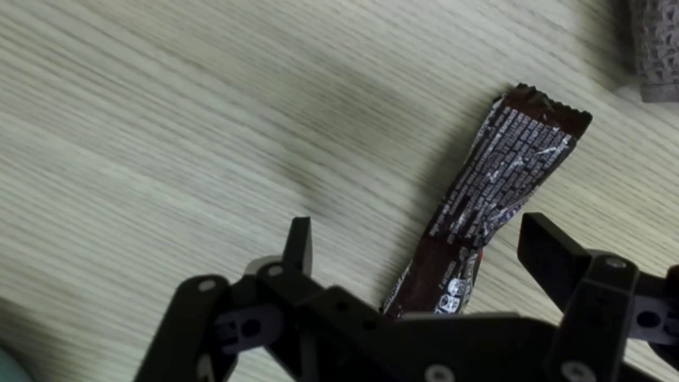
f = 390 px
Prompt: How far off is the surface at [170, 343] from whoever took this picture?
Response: 3.3 inches

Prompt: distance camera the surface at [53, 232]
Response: 7.0 inches

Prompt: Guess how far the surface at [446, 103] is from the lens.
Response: 6.3 inches

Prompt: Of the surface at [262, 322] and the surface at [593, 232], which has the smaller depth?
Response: The surface at [262, 322]

